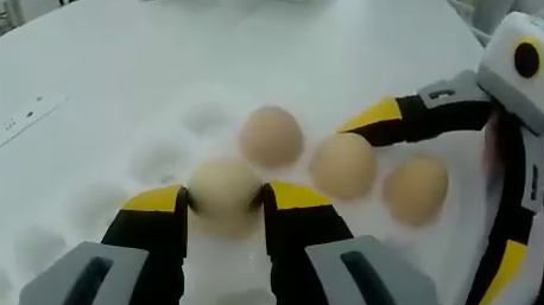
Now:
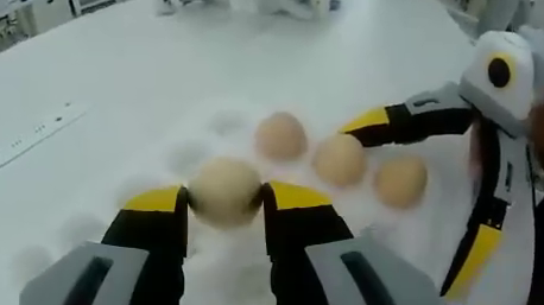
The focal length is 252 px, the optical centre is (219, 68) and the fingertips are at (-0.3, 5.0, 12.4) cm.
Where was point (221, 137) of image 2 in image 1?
[206, 131]
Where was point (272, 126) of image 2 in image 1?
[263, 121]
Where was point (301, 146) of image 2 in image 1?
[297, 146]
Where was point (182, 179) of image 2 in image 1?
[172, 178]
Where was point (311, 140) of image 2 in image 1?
[309, 139]
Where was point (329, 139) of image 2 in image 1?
[329, 139]
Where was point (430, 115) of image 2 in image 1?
[447, 109]
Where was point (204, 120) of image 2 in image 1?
[188, 112]
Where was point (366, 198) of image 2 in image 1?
[377, 212]
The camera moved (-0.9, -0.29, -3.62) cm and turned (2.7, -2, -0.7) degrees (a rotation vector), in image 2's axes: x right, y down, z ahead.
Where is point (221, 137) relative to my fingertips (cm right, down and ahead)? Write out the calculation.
Match in image 1: (206, 131)
Lens distortion: small
Without the rotation = (206, 131) rotated by (-2.7, 2, 0.7) degrees = (214, 144)
Disparity in x = 214 - 221 = -7 px, too small to triangulate
Estimated depth ≈ 20.9 cm
Right of the camera ≈ 0.2 cm
Down from the camera ≈ 5.9 cm
Offset = (right, down, depth) - fingertips = (0.2, 5.9, 20.9) - (-0.3, 5.0, 12.4) = (0.5, 0.9, 8.5) cm
Between the fingers? no
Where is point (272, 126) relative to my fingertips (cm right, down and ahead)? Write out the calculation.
Match in image 1: (263, 121)
Lens distortion: small
Without the rotation = (263, 121) rotated by (-2.7, 2, 0.7) degrees = (272, 135)
Disparity in y = 135 - 126 = 9 px, too small to triangulate
Estimated depth ≈ 18.5 cm
Right of the camera ≈ 4.0 cm
Down from the camera ≈ 4.4 cm
Offset = (right, down, depth) - fingertips = (4.0, 4.4, 18.5) - (-0.3, 5.0, 12.4) = (4.3, -0.6, 6.1) cm
Between the fingers? no
